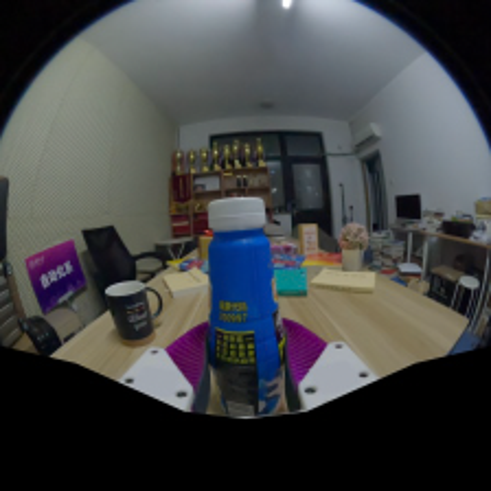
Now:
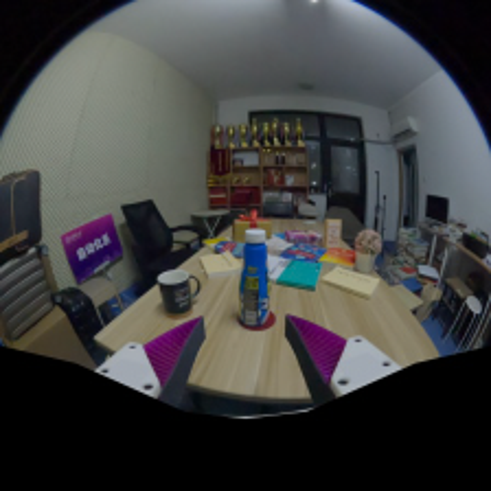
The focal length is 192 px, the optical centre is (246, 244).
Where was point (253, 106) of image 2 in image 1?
[213, 129]
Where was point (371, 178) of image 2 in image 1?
[335, 191]
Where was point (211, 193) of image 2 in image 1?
[174, 222]
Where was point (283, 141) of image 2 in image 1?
[244, 163]
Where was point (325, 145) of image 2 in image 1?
[286, 164]
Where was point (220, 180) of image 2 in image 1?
[182, 207]
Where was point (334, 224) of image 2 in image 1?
[309, 230]
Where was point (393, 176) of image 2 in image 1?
[357, 186]
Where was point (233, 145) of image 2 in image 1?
[194, 171]
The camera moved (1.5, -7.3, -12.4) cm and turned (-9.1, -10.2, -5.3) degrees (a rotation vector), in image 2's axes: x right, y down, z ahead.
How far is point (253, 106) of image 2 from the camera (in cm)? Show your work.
Same point in image 1: (213, 129)
Lens distortion: too large to triangulate
Depth by eye ≈ 296.4 cm
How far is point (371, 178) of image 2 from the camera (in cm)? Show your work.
Same point in image 1: (335, 191)
Lens distortion: too large to triangulate
Depth by eye ≈ 296.7 cm
